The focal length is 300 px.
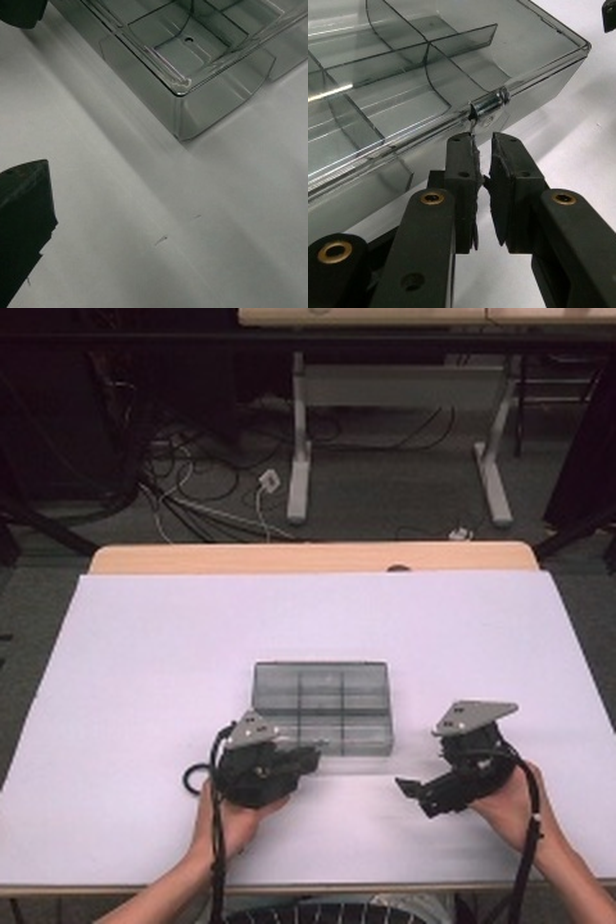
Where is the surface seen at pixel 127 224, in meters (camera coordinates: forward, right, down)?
(0.135, -0.012, 0.031)

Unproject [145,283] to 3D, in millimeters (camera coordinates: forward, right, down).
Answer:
(124, -4, 53)

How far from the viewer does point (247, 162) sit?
145 mm

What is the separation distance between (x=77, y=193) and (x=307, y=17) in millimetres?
129

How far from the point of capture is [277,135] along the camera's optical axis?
15.1 cm

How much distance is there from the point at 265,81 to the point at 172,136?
5.8cm

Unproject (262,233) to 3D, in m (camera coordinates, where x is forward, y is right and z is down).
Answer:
(0.130, 0.048, 0.035)

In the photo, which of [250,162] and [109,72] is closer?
[250,162]

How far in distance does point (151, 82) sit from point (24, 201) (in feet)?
0.24

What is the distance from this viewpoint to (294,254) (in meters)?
0.12

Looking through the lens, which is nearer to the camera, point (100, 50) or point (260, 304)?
point (260, 304)

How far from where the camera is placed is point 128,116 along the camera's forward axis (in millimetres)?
160

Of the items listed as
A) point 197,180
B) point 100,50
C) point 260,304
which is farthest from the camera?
point 100,50

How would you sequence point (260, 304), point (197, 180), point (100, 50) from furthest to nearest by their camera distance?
point (100, 50), point (197, 180), point (260, 304)

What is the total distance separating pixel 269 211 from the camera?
0.440 feet

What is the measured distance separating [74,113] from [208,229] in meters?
0.09

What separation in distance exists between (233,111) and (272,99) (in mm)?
24

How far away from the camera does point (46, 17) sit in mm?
197

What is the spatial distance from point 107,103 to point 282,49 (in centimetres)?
9.2

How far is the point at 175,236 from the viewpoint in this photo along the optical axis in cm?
13.2

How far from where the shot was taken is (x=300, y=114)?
15.6 centimetres

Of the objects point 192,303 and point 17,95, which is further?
point 17,95

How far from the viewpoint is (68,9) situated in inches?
6.61
